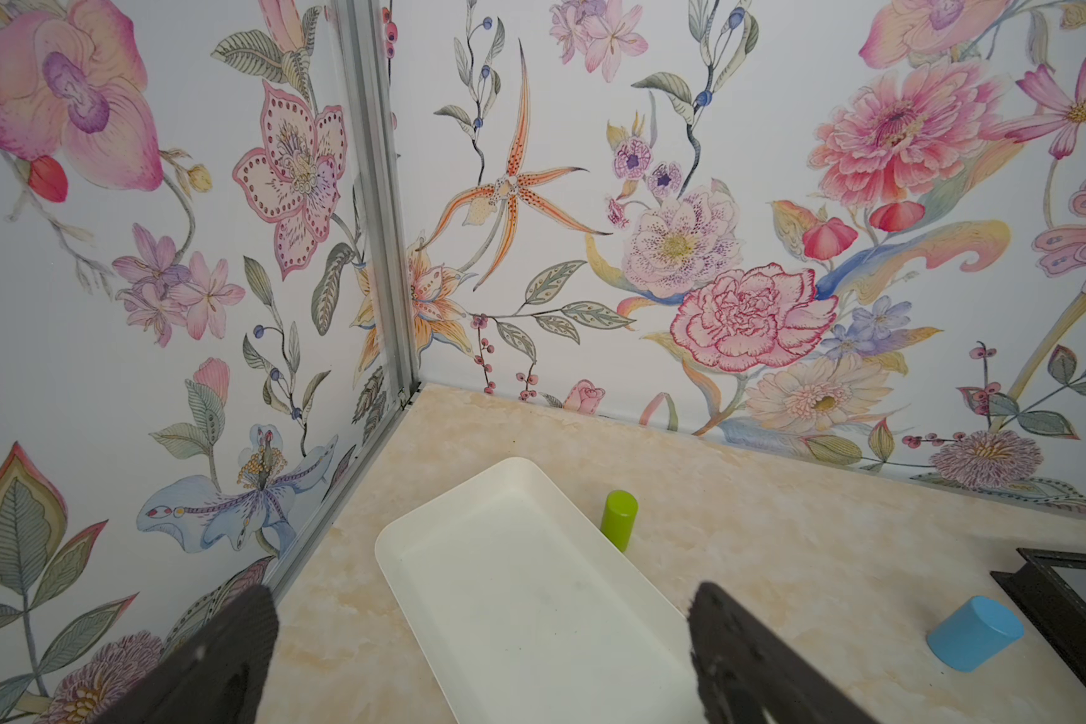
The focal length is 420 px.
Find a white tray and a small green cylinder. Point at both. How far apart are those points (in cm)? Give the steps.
White tray: pixel (550, 636), depth ~ 36.7 cm
Small green cylinder: pixel (622, 502), depth ~ 40.7 cm
Difference across the image ~ 12.3 cm
Depth difference = 40.7 - 36.7 = 4.0 cm
Distance = sqrt(difference across the image**2 + depth difference**2) = sqrt(12.3**2 + 4.0**2) = 12.9 cm
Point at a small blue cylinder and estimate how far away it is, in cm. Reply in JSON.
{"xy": [983, 626], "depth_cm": 32.7}
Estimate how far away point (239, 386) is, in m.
0.386
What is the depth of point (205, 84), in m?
0.309
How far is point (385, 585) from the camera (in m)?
0.404
